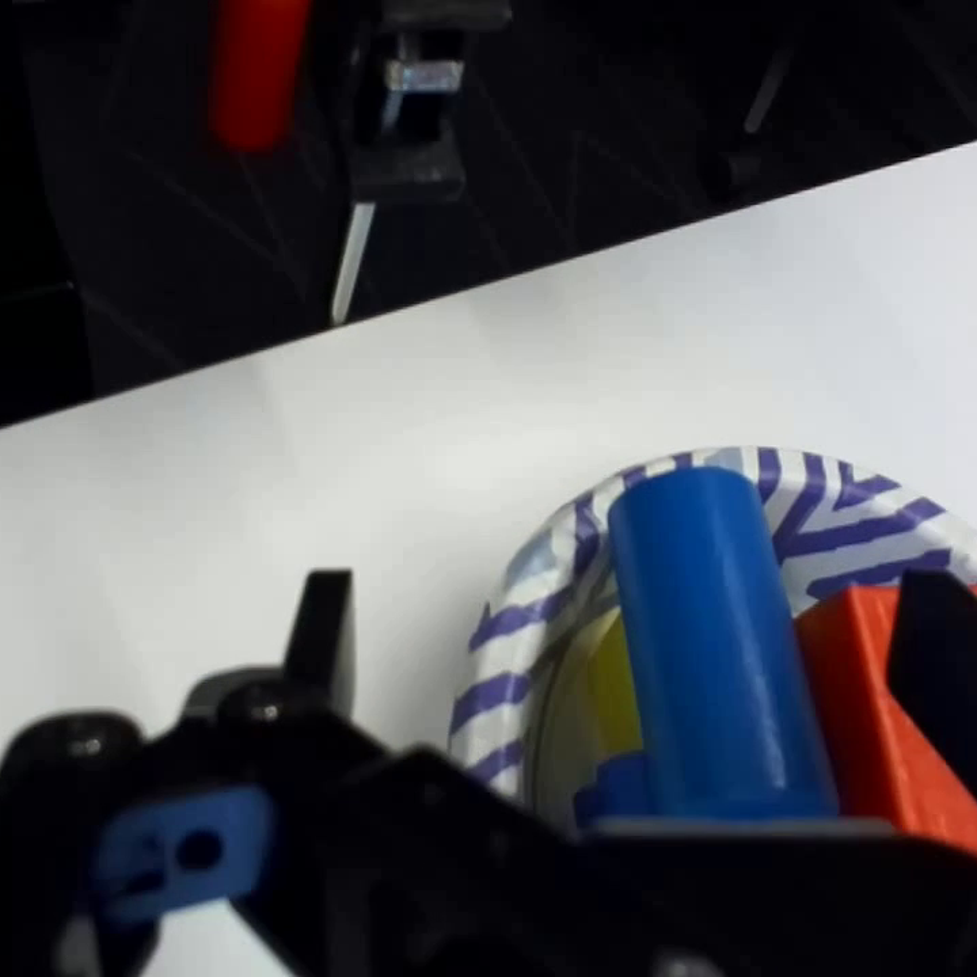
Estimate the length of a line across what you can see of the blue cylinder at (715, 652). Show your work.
Physical size ≈ 2.9 cm
Endpoints: (632, 673), (793, 634)
Size in the image = √((793 − 632)² + (673 − 634)²) = 166 px
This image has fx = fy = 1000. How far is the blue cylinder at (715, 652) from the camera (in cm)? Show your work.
Depth = focal length × physical size ÷ size in the image = 1000 × 2.9 ÷ 166 = 17.5 cm
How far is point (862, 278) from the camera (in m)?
0.302
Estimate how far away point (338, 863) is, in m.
0.094
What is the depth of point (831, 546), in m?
0.229
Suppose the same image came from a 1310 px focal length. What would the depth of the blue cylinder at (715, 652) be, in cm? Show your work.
Depth = focal length × physical size ÷ size in the image = 1310 × 2.9 ÷ 166 = 22.9 cm
